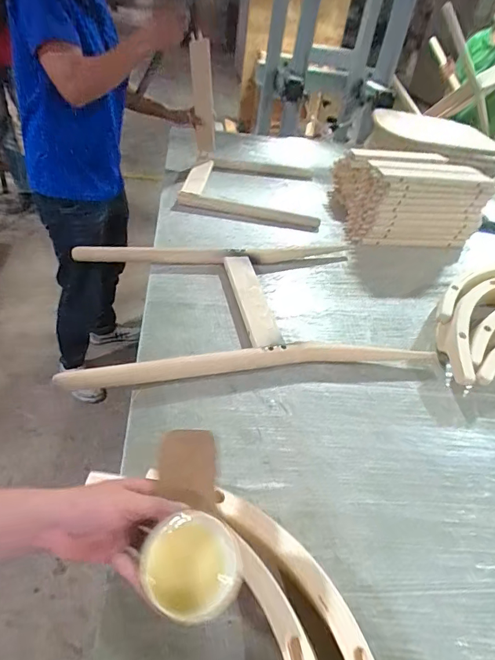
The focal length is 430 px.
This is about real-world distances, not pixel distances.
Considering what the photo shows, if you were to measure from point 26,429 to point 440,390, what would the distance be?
1380mm

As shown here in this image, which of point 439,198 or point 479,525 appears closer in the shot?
point 479,525

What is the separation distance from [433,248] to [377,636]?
1066mm

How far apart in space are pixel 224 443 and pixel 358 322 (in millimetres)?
447

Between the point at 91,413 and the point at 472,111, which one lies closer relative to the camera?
the point at 91,413

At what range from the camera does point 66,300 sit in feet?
5.520

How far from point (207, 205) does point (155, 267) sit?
0.364 meters

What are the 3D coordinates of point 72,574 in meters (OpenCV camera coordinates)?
(-0.475, 0.662, 1.154)

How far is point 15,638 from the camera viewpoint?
1079 millimetres

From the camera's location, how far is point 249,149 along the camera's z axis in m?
1.826

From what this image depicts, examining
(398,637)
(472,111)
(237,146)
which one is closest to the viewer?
(398,637)

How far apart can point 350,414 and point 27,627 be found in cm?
103.5

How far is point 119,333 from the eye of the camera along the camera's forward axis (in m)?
1.908

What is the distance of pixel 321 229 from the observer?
1.248 metres

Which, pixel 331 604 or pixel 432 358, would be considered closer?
pixel 331 604

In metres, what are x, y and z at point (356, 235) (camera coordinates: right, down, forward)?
(0.327, -0.285, 1.281)

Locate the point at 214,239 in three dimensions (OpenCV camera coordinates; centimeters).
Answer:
(-8.9, -24.6, 116.1)

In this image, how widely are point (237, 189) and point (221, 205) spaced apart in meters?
0.198

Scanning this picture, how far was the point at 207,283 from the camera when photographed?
0.971 metres

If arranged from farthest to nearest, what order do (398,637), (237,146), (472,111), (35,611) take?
(472,111) → (237,146) → (35,611) → (398,637)

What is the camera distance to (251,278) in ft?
3.196

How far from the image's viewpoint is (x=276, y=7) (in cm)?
231.7

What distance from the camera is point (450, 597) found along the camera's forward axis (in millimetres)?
516
